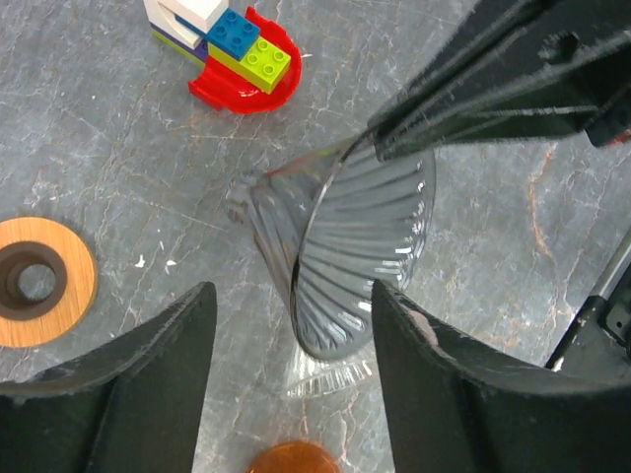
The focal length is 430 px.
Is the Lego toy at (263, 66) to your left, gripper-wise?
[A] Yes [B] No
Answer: A
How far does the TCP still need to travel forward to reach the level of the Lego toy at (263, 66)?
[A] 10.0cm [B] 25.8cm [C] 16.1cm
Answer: B
